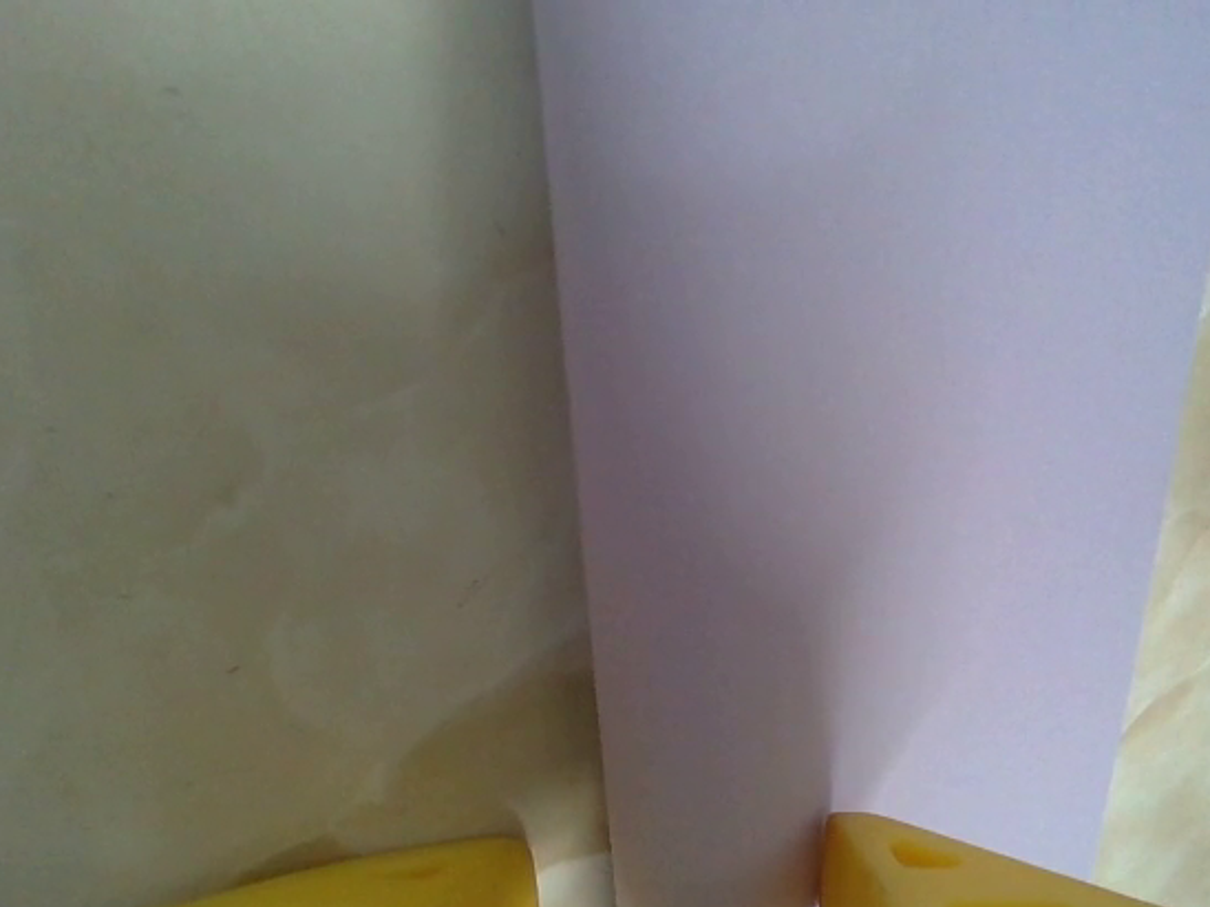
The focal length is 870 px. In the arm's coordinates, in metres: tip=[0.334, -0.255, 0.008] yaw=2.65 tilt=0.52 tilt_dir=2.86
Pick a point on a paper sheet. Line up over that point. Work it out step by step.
Paper sheet: at (884, 248)
Spot straight below the gripper: (659, 853)
Offset right in the picture ≈ 0.022 m
Offset up in the picture ≈ 0.063 m
Picture right, in the arm's axes = (cos(yaw), sin(yaw)) = (cos(2.65), sin(2.65)) = (-0.882, 0.472)
Picture up, in the arm's axes = (-sin(yaw), cos(yaw)) = (-0.472, -0.882)
Move = offset right × picture right + offset up × picture up = 0.022 × (-0.882, 0.472) + 0.063 × (-0.472, -0.882) = (-0.049, -0.045) m
New position = tip + move = (0.334, -0.255) + (-0.049, -0.045) = (0.285, -0.300) m
Distance to move = √((-0.049)² + (-0.045)²) = 0.067 m
Already lined up (within 0.02 m)? 0.067 ≥ 0.02, so no
